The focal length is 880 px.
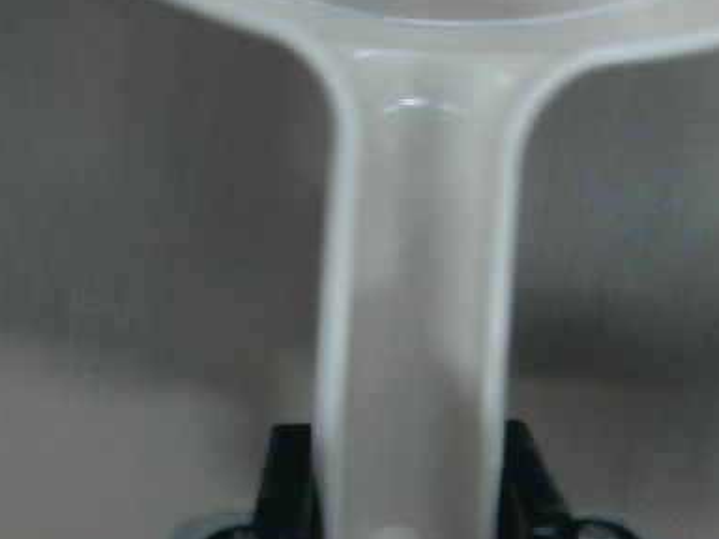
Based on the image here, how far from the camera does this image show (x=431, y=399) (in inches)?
6.18

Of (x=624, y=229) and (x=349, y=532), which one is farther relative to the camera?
(x=624, y=229)

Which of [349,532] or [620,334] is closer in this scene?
[349,532]

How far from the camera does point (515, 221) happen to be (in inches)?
7.49

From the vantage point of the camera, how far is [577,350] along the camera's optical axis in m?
0.22

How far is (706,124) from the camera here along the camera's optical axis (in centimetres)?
20.9

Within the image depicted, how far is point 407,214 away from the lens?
159mm

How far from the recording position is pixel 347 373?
0.514ft

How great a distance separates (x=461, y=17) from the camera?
0.20 m

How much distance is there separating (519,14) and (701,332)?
0.09 m

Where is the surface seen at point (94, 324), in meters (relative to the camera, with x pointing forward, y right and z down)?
(0.209, -0.064, 0.013)

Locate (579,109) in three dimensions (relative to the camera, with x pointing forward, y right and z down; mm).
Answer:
(207, 52, -38)

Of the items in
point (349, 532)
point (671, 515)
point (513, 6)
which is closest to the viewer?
point (349, 532)

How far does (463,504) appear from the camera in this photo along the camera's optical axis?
15.2cm

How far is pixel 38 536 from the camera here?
0.22 metres

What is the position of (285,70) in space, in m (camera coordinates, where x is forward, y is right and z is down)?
(0.202, -0.017, -0.046)

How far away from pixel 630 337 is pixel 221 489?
0.11 metres

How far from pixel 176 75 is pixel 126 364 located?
2.75 inches

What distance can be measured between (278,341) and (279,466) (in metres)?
0.08

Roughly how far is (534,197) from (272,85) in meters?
0.07

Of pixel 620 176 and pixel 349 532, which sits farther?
pixel 620 176

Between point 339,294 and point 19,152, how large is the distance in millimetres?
93

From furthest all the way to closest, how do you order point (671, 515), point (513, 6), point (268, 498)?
point (671, 515) → point (513, 6) → point (268, 498)
